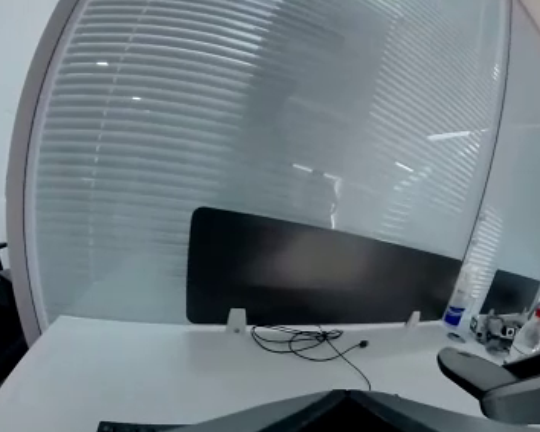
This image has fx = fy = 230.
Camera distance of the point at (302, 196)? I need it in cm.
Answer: Approximately 51.5 centimetres
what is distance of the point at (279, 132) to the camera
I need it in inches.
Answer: Approximately 19.6 inches
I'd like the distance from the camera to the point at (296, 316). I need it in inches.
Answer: Approximately 19.6 inches
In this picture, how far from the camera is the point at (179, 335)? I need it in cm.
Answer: Approximately 43.6 centimetres
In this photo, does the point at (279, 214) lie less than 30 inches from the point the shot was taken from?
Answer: Yes
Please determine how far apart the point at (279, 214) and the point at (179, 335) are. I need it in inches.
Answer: Approximately 12.8 inches
